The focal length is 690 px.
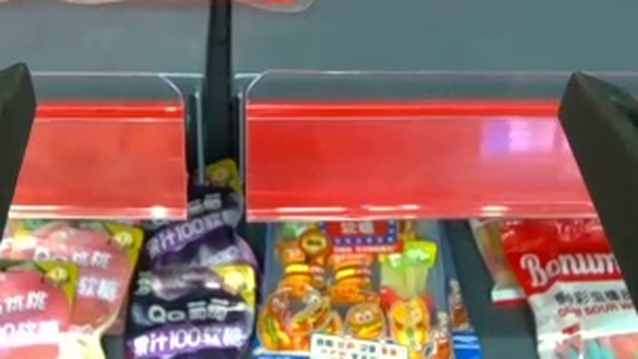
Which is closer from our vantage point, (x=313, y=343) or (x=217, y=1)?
(x=217, y=1)

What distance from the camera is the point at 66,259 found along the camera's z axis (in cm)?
58.6

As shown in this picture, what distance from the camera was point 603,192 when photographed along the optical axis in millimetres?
118

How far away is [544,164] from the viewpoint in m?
0.231

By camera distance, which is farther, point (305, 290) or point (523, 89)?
point (305, 290)

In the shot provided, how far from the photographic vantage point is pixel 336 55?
0.751 feet

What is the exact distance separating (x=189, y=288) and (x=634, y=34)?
429 mm

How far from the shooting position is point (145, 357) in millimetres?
558

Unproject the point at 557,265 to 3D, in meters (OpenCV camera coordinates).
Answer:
(0.204, 0.074, 0.622)

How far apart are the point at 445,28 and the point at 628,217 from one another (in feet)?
0.475

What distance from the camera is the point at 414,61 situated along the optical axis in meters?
0.230

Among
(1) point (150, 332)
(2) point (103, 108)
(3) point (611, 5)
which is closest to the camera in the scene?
(2) point (103, 108)

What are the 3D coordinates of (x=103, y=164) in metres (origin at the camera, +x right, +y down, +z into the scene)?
(-0.071, -0.005, 0.220)

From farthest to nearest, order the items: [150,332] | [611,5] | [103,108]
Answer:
[150,332]
[611,5]
[103,108]

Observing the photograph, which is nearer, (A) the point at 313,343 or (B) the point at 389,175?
(B) the point at 389,175

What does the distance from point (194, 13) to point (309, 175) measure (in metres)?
0.072

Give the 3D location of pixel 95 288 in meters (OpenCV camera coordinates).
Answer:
(-0.193, 0.094, 0.577)

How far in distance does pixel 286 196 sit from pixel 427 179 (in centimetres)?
4.7

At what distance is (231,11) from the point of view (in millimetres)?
239

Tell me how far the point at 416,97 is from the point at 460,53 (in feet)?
0.090

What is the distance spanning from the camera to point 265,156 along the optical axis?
8.71 inches

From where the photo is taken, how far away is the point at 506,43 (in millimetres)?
241

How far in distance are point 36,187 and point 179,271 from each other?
381mm
